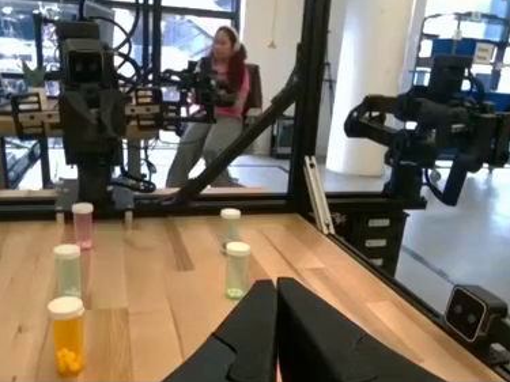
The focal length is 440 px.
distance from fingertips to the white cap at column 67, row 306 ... 11.2 in
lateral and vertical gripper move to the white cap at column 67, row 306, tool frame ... left: 5.6 in, down: 5.0 in
